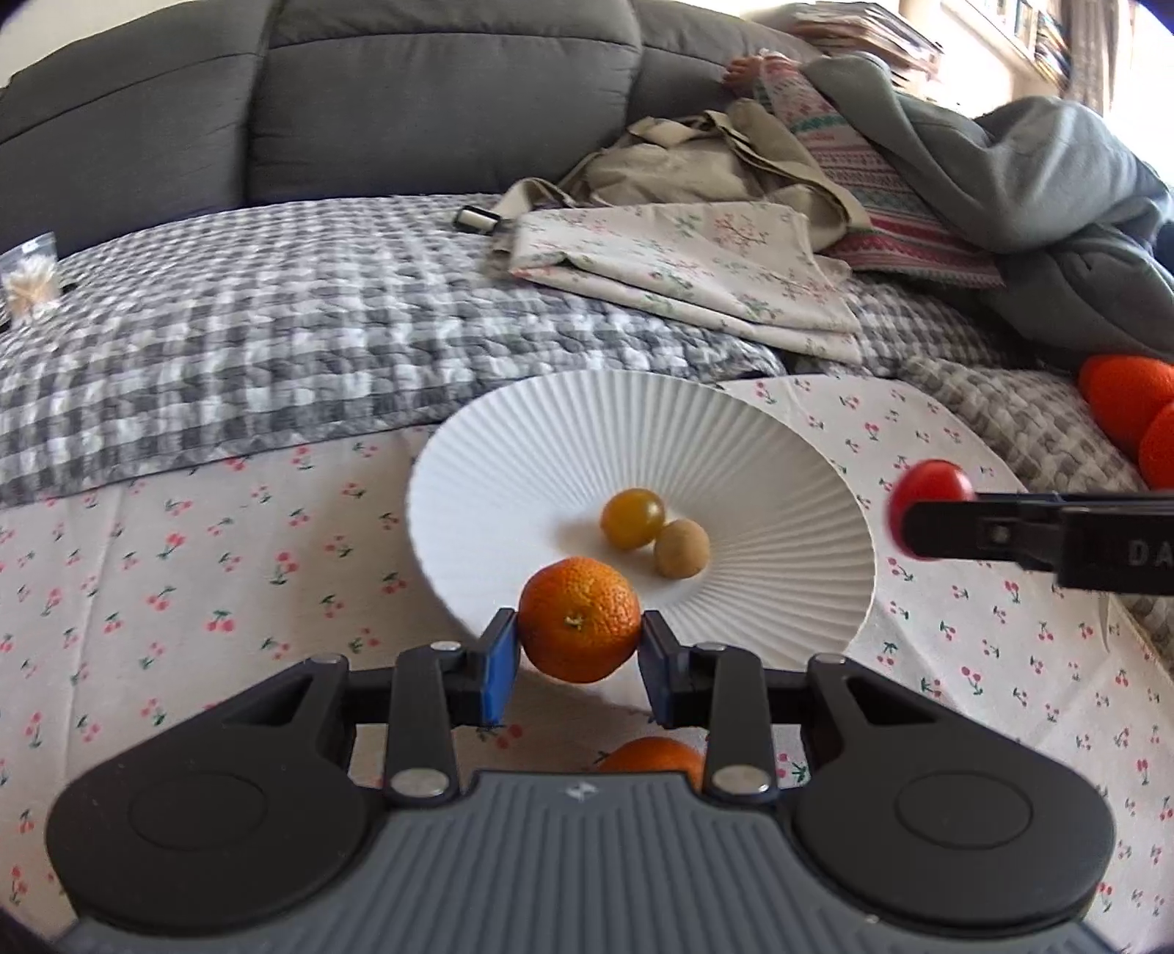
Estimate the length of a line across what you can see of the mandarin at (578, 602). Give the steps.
Physical span ~ 3.4 cm
Edges: (578, 557), (578, 682)
Span in the image = 682 - 557 = 125 px
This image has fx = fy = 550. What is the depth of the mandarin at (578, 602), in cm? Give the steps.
Distance = focal length * physical span / span in the image = 550 * 3.4 / 125 = 15.0 cm
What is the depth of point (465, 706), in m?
0.098
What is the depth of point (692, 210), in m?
0.511
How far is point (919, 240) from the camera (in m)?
0.503
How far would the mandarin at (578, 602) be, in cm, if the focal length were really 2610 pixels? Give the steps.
Distance = focal length * physical span / span in the image = 2610 * 3.4 / 125 = 71.0 cm
